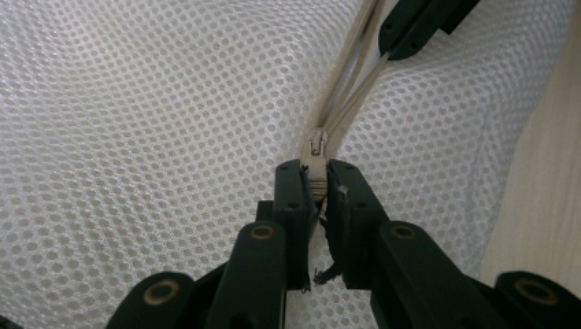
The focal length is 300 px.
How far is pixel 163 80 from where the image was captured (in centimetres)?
14.8

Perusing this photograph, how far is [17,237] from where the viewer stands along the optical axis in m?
0.123

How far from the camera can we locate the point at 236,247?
67 mm

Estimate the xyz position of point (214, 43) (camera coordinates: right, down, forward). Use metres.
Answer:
(-0.038, -0.062, 0.152)

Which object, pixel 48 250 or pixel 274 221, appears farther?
pixel 48 250

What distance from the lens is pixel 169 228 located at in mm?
129

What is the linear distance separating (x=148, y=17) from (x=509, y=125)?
7.36 inches

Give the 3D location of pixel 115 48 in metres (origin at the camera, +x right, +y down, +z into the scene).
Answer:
(-0.090, -0.060, 0.153)

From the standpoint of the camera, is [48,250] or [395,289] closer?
[395,289]

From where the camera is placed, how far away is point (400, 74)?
0.142 m

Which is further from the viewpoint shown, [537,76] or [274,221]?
[537,76]

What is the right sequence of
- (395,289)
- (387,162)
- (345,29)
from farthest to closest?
(345,29) → (387,162) → (395,289)

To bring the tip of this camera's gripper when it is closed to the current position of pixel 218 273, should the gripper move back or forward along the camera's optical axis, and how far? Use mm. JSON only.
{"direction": "back", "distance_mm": 44}

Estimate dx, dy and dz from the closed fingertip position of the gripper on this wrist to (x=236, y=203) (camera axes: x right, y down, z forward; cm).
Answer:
(-3.3, 1.0, 1.1)

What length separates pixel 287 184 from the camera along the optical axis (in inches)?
3.54

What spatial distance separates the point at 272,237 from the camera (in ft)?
0.229

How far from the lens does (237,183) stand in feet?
0.431

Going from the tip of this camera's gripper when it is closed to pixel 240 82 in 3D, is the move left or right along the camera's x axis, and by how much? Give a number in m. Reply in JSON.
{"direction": "left", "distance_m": 0.035}

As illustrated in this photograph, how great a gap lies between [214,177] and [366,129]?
0.070 m

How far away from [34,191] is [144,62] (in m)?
0.078

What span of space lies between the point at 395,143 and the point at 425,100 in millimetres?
33

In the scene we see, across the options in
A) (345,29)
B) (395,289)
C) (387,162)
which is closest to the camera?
(395,289)

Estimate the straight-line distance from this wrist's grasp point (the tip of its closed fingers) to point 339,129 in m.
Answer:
0.025

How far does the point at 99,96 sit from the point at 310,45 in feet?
0.354

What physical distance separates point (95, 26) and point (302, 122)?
12.6cm

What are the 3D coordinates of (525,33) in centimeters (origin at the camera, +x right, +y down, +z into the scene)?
(11.5, -6.3, 14.3)

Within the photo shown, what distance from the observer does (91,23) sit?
0.156 meters
